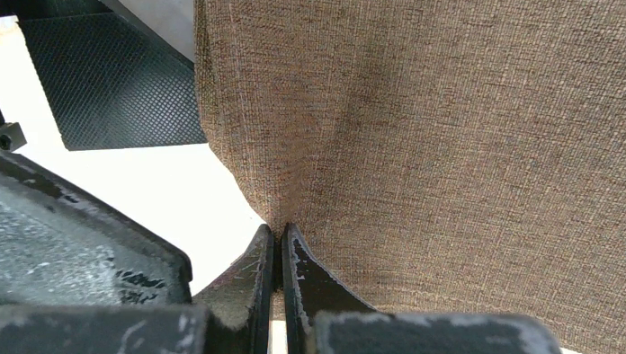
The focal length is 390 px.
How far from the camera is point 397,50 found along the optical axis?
13.3 cm

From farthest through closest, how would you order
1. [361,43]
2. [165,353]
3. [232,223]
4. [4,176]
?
[232,223] > [361,43] > [4,176] > [165,353]

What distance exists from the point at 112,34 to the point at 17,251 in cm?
9.4

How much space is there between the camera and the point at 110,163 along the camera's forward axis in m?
0.180

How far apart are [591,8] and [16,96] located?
0.762 feet

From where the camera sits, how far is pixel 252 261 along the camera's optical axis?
0.333 ft

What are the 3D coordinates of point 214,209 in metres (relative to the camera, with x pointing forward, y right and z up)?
(0.177, -0.046, -0.015)

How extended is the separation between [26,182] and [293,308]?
5.1 cm

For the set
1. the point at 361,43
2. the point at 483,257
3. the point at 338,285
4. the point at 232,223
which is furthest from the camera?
the point at 232,223

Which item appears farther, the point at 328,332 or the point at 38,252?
the point at 38,252

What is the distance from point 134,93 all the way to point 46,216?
0.298 feet

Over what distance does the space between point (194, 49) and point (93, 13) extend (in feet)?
0.114

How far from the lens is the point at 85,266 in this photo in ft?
0.211

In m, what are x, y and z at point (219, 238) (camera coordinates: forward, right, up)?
(0.183, -0.045, -0.029)

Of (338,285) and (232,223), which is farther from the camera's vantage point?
(232,223)

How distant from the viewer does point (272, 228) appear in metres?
0.137

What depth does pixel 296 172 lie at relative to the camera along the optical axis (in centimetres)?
14.9

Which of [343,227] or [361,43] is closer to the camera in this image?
[361,43]

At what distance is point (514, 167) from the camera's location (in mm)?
141

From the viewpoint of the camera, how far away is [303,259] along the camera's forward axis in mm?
104

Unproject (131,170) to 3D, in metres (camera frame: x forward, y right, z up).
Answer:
(0.179, -0.086, 0.003)

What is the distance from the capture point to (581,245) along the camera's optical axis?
14.6 centimetres

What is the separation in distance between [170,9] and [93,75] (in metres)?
0.038
